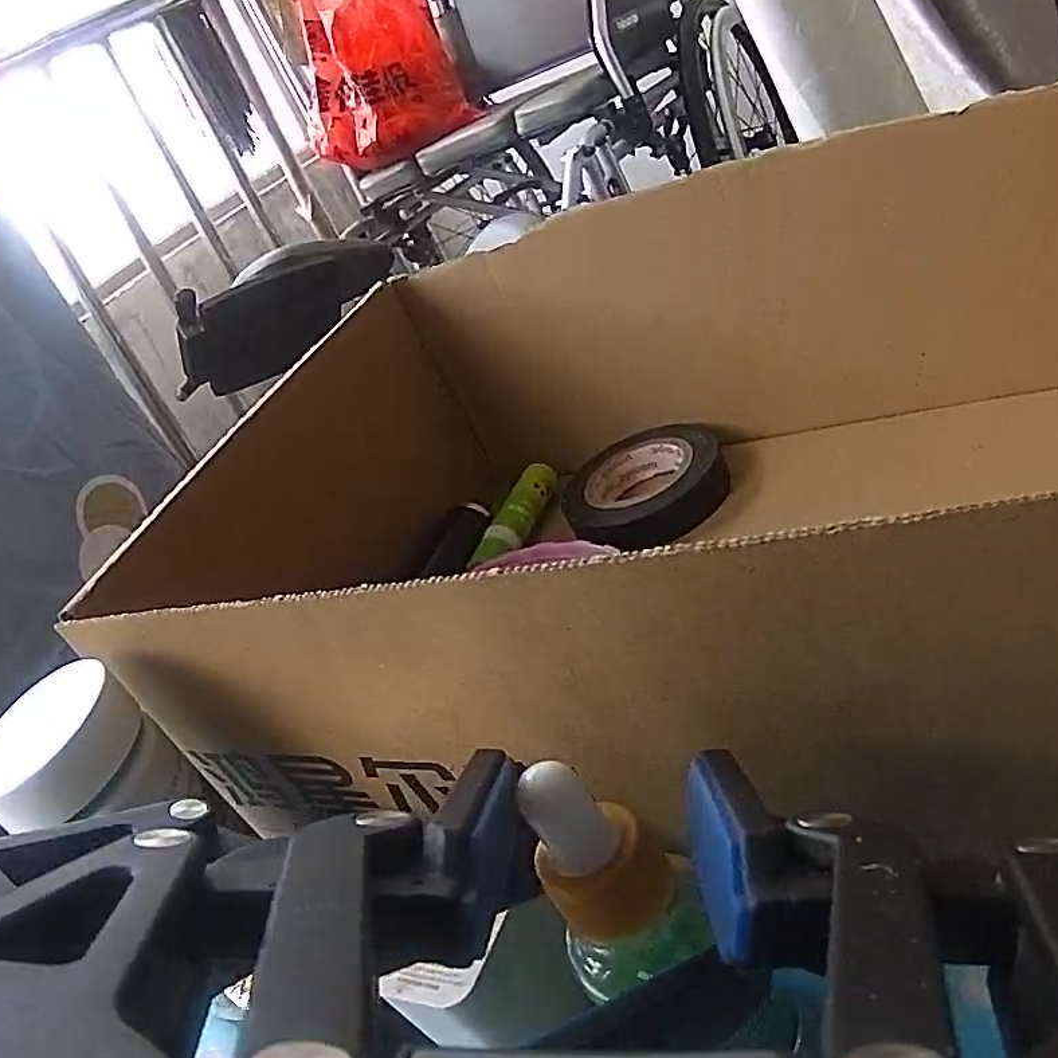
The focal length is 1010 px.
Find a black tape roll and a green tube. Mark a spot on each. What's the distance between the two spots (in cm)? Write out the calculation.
Black tape roll: pixel (646, 490), depth ≈ 41.9 cm
Green tube: pixel (526, 502), depth ≈ 43.9 cm
Gap across the image ≈ 5.1 cm
Depth gap = 43.9 - 41.9 = 2.0 cm
Distance = √(gap across the image² + depth gap²) = √(5.1² + 2.0²) = 5.5 cm
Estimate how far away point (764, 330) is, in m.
0.391
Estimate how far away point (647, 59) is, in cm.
142.8
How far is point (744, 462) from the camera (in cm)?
41.7
